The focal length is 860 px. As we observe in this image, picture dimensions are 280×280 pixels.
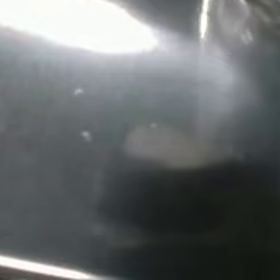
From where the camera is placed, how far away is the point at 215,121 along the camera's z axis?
158 mm

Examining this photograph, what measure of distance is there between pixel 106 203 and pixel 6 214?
0.057ft

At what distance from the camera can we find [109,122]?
0.527 feet

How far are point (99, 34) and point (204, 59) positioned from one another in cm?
2.1

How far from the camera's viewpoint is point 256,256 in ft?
0.47

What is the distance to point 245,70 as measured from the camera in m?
0.16

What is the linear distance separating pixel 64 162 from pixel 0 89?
0.066ft

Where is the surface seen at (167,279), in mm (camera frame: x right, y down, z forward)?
(5, 24, 144)

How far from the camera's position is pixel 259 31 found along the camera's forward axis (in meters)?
0.17

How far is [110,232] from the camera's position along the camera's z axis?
15.0 centimetres

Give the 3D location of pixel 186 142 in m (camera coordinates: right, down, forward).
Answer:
(0.008, 0.000, 0.157)

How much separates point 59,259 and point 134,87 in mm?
36

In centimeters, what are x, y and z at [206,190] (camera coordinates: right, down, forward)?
(1.2, 0.9, 15.2)

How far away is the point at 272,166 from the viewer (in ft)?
0.50

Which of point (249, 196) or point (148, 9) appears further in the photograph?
point (148, 9)

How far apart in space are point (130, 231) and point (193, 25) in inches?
1.76

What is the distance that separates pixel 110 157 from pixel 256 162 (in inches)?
1.04

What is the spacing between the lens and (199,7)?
171 millimetres

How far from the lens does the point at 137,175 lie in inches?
6.09
